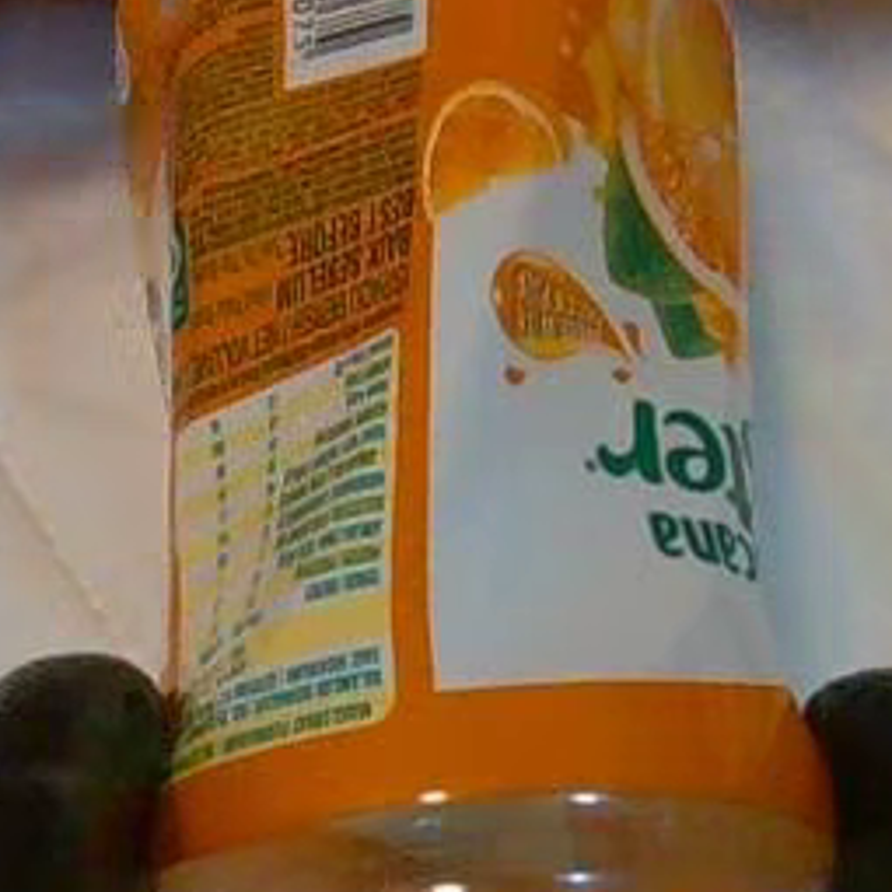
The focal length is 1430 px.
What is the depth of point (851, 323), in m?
0.148
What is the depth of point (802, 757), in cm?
9.2
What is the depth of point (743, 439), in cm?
10.5
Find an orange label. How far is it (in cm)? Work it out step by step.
Location: (428, 22)
Opposite edges: (156, 318), (743, 281)
Apparent size = √((743 - 156)² + (318 - 281)²) = 588 px
Actual size ≈ 4.5 cm
Distance = focal length × actual size / apparent size = 1430 × 4.5 / 588 = 10.9 cm
